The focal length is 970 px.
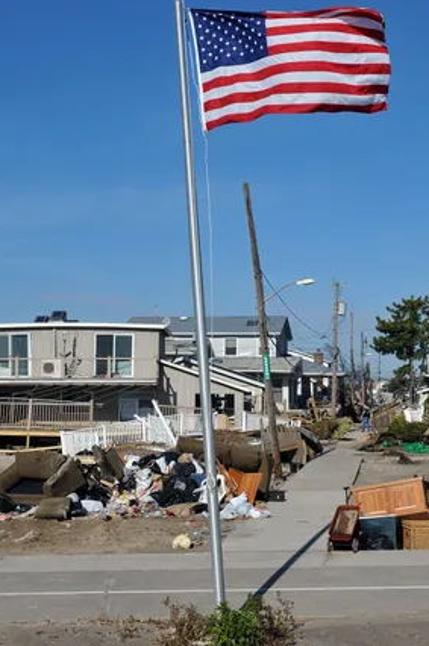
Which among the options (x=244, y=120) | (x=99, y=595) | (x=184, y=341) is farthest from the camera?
(x=184, y=341)

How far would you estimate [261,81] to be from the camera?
31.1 ft

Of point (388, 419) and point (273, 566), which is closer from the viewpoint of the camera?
point (273, 566)

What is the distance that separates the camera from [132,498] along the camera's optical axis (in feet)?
64.2

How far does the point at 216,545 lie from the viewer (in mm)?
9074

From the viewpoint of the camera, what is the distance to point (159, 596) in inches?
449

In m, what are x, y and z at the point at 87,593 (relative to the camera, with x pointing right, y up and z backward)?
(-1.51, -3.20, -11.68)

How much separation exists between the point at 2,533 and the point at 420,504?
6969 millimetres

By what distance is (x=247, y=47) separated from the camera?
9493 millimetres

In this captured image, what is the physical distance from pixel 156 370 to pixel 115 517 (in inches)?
1172

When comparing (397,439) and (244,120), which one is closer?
(244,120)

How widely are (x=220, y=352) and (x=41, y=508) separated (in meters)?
53.4

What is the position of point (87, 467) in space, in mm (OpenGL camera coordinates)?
(-2743, -3120, -21196)

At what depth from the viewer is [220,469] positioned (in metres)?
20.8

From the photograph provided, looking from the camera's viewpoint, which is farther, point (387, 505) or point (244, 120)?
point (387, 505)

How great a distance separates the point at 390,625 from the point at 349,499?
23.4ft

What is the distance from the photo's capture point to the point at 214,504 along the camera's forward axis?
29.7ft

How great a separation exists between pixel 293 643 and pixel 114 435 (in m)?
24.1

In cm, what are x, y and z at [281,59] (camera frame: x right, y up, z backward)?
(66, 259, -952)

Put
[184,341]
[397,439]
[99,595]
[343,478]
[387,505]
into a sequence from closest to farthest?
[99,595] < [387,505] < [343,478] < [397,439] < [184,341]

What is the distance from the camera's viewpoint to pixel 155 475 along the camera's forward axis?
828 inches

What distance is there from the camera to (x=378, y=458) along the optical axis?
1546 inches

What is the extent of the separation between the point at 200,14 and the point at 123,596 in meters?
6.58
